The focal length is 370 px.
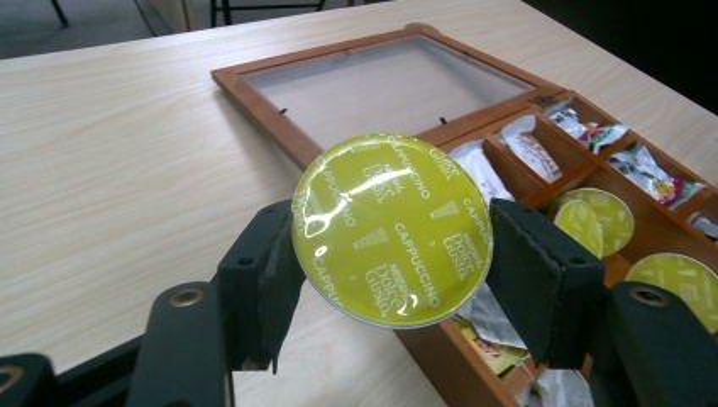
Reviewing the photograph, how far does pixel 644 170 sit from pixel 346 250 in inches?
12.19

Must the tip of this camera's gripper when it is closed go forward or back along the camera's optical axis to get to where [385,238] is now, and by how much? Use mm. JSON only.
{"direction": "back", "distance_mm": 23}

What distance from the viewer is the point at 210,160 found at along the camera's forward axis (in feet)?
0.909

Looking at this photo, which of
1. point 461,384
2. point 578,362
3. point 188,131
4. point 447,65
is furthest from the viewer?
point 447,65

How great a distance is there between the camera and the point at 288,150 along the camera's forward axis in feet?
0.803

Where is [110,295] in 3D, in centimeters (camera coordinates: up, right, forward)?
(-5.1, -13.9, 20.4)

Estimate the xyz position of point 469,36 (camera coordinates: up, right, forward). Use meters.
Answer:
(0.222, 0.147, 0.486)

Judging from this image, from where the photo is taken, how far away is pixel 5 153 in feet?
0.822

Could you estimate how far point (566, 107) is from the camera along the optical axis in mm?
330

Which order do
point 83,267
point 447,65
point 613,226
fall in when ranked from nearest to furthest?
point 83,267
point 613,226
point 447,65

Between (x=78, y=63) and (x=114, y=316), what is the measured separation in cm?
24.9

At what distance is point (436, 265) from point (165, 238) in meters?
0.201

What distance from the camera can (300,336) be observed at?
209 mm

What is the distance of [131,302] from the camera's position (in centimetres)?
20.4

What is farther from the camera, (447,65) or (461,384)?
(447,65)

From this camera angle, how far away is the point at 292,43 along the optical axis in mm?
400

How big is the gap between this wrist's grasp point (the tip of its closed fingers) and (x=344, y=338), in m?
0.123

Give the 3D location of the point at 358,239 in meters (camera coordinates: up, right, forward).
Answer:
(-0.009, 0.000, 0.091)

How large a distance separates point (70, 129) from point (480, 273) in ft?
1.032

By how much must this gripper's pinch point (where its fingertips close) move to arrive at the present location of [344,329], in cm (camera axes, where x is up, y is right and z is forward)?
(-6.6, -1.8, 10.2)

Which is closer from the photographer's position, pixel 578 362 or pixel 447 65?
pixel 578 362

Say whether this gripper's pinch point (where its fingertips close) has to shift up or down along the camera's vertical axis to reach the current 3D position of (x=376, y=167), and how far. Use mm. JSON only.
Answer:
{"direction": "up", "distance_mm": 17}

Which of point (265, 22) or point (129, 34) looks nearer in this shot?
point (265, 22)

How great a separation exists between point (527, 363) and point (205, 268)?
183 mm

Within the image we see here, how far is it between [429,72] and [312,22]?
0.508 feet

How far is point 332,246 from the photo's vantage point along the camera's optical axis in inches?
3.55

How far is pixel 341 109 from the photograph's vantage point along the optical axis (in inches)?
13.26
